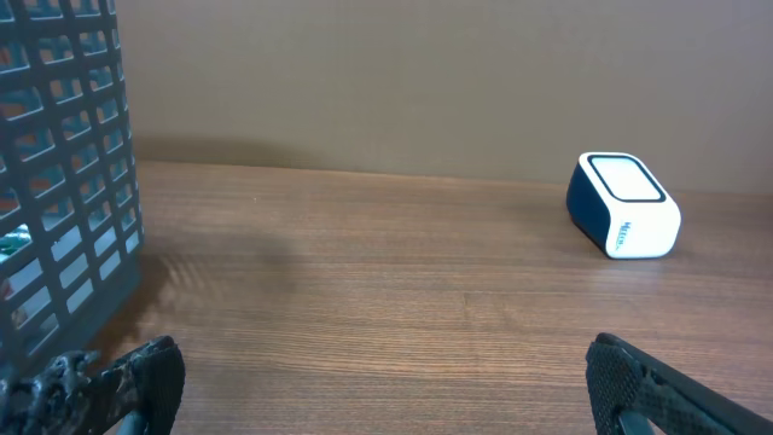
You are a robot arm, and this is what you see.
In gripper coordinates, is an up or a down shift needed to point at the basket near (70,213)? down
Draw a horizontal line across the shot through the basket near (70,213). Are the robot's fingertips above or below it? below
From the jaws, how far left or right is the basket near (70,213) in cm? 20.8 centimetres left
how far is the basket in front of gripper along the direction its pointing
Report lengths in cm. 15.8 centimetres
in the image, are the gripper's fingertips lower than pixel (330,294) yes
